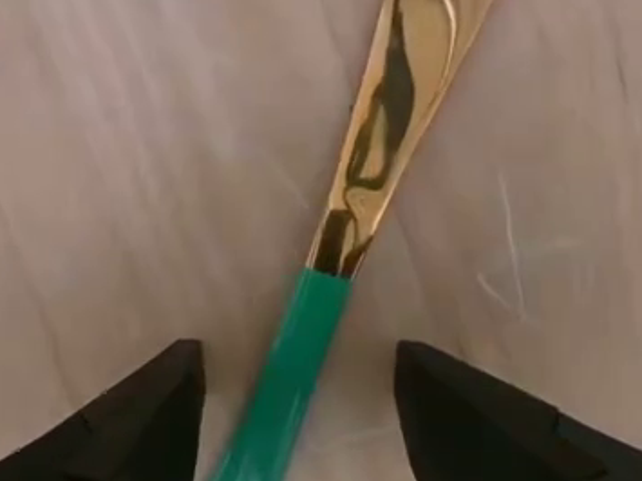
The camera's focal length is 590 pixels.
Q1. Estimate depth: the point at <47, 395>. Answer in m.
A1. About 0.089 m

Q2. Tell me the distance from the viewpoint to the point at <295, 409>. Answer in m.
A2. About 0.096 m

Q3. Estimate the real-world distance between the point at <407, 122> and the point at <519, 474>. Answer in m.
A3. About 0.052 m

Q4. If I drew a straight line from the point at <47, 395> to the point at <295, 409>, how long would it be? Answer in m.
A4. About 0.040 m

Q5. Less than 0.06 m from the camera: is that where the point at <169, 2> is?
A5. Nope

